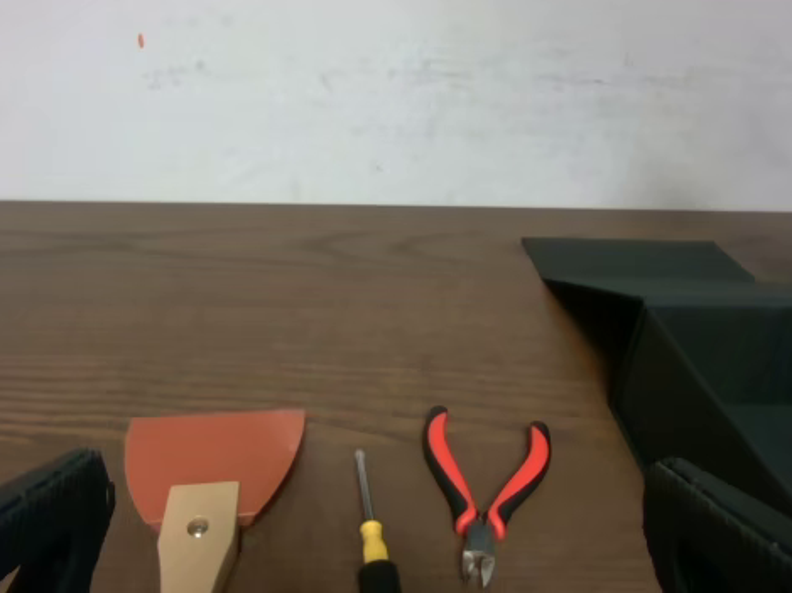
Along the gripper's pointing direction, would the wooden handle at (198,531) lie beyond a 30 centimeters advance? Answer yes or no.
No

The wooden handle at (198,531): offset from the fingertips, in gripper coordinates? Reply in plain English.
In the end effector's frame, the offset from the fingertips to the wooden handle at (198,531) is 3.4 inches to the left, 5.6 inches down and 4.3 inches forward.

